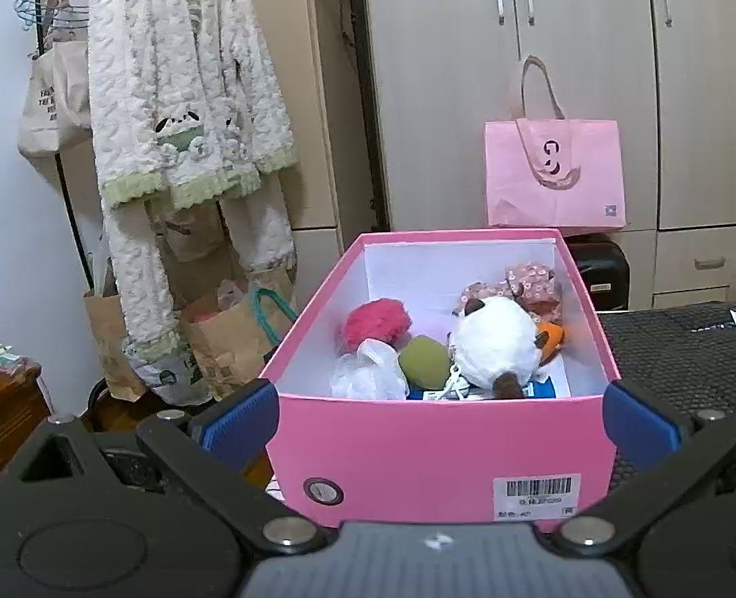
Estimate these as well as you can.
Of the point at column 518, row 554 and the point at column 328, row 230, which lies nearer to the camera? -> point at column 518, row 554
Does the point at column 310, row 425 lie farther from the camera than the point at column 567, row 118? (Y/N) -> N
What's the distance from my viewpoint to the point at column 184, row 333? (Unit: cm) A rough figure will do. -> 125
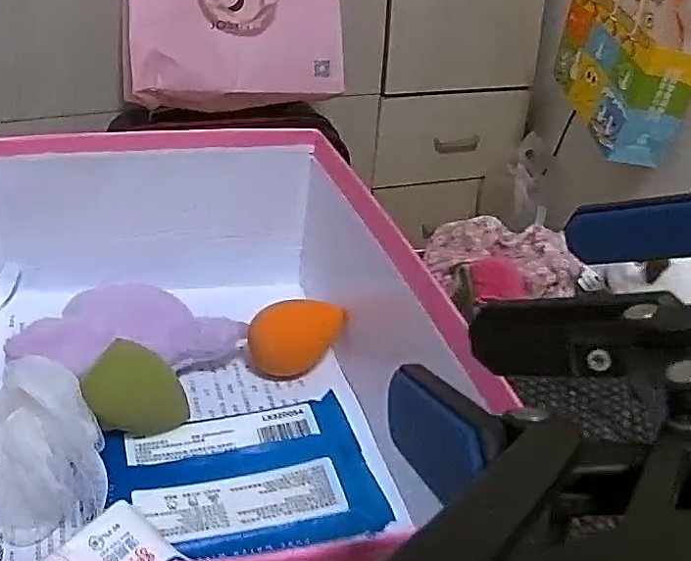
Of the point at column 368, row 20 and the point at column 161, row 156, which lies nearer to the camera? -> point at column 161, row 156
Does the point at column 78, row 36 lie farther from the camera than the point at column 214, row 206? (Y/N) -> Y
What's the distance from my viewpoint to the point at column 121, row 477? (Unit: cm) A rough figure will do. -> 31
